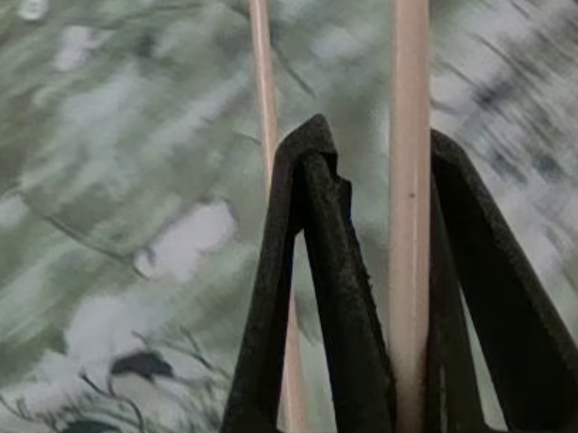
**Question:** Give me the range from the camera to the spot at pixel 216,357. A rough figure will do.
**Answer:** roughly 32cm

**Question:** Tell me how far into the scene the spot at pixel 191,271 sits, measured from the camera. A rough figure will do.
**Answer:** roughly 34cm

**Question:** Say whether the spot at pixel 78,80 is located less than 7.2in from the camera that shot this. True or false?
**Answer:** false

